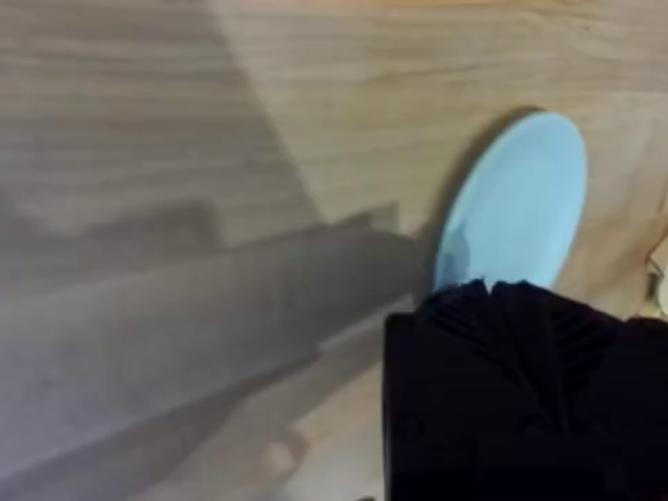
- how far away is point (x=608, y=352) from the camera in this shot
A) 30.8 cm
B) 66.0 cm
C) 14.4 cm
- C
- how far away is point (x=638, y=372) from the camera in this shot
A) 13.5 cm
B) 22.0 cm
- A
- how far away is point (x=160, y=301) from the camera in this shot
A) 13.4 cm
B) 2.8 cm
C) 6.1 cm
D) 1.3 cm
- A
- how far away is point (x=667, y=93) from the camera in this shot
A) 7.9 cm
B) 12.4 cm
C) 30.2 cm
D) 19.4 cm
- C
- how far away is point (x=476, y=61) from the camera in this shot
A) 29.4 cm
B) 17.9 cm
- B
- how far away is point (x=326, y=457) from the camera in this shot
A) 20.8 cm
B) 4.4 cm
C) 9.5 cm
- A
